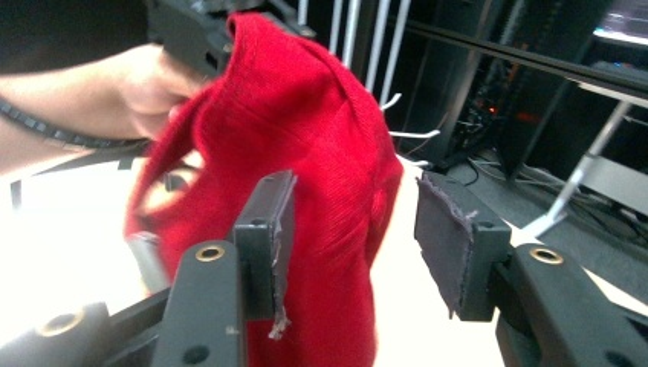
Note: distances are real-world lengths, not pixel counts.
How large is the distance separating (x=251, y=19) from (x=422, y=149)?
1.862m

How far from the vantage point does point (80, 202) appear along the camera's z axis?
50.6 cm

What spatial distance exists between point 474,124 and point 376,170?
2.048 m

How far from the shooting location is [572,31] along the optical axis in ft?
4.786

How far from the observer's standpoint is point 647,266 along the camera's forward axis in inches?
58.13

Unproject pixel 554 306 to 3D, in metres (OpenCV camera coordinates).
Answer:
(0.037, 0.020, 0.053)

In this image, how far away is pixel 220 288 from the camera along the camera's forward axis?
0.057m

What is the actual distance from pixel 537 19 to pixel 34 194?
225.7 centimetres

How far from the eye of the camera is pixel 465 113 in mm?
1832

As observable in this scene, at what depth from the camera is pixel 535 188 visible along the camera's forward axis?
1935 millimetres

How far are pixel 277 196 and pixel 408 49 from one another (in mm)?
1701

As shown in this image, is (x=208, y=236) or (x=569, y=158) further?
(x=569, y=158)

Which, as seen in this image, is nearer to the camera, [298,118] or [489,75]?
[298,118]

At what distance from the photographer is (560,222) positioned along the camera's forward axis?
1.678m

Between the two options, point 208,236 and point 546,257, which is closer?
point 546,257

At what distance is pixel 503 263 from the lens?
0.073 metres

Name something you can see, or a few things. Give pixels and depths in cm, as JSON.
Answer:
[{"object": "cap", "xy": [306, 115], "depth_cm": 13.7}]

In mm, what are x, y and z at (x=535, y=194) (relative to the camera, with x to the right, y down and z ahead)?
(1210, 68, 1882)
